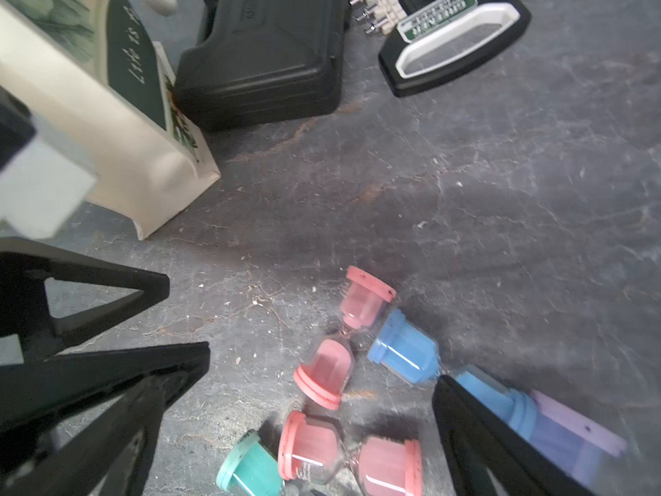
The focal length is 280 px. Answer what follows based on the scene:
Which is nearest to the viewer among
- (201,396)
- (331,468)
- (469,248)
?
(331,468)

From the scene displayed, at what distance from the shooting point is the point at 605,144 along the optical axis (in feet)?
0.80

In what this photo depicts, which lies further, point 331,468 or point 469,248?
point 469,248

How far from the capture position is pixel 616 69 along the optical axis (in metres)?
0.26

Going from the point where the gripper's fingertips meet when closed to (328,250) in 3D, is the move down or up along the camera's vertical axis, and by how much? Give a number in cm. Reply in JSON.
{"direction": "up", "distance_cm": 4.7}

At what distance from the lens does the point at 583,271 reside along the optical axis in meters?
0.23

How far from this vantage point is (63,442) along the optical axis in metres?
0.27

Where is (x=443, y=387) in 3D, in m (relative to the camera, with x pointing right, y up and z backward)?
(0.036, -0.042, -0.097)

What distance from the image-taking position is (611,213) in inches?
9.17

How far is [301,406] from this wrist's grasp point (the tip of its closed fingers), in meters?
0.18

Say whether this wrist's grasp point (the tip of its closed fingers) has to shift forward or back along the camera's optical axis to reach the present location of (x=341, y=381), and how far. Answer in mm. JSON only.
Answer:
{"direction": "forward", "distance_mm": 126}

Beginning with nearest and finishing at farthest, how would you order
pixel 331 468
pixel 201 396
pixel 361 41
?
pixel 331 468 → pixel 201 396 → pixel 361 41

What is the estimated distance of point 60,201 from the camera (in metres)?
0.08

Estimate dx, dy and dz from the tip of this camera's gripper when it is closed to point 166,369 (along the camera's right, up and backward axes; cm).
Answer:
(-6.4, -0.3, -2.2)

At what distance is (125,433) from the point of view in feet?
0.24

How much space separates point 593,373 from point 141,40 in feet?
1.57

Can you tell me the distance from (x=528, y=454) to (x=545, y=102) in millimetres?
290

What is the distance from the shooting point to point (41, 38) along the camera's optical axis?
0.16 meters

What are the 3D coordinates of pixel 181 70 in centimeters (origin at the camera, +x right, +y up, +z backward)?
(-17.2, 19.1, -29.7)

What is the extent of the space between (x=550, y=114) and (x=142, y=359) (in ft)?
1.12

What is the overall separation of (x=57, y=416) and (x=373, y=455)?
0.19 m

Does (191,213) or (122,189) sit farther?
(191,213)

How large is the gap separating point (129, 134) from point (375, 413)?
0.32 metres

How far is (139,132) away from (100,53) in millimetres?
61

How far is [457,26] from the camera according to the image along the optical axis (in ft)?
0.94

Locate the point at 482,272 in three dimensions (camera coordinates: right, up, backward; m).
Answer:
(0.122, -0.018, -0.243)

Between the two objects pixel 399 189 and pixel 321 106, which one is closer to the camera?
pixel 399 189
